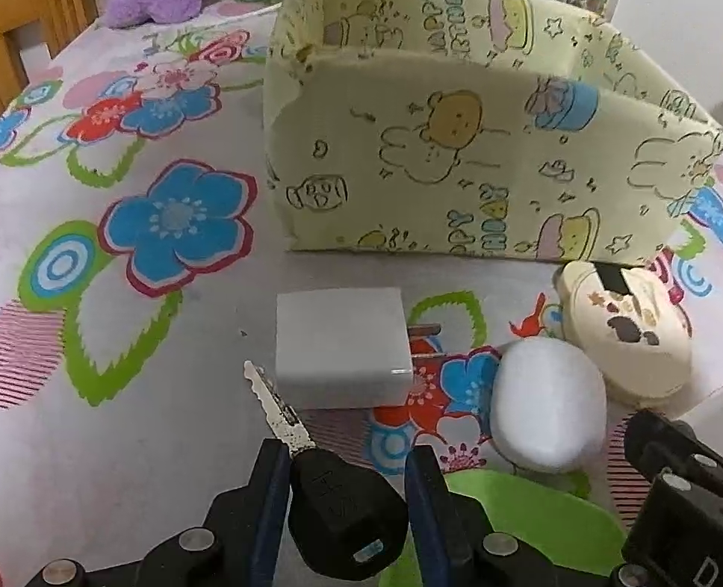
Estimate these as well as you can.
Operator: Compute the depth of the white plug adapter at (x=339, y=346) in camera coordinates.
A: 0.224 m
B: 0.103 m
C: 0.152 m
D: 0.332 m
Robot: C: 0.152 m
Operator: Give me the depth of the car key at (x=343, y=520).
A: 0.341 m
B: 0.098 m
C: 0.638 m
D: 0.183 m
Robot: B: 0.098 m
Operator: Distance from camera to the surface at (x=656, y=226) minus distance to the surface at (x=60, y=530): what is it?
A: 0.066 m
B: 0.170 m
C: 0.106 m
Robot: A: 0.066 m
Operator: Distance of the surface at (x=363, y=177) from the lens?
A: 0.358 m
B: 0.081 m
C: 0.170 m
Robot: C: 0.170 m
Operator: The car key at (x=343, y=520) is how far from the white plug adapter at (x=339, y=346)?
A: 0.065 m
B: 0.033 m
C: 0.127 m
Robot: A: 0.065 m
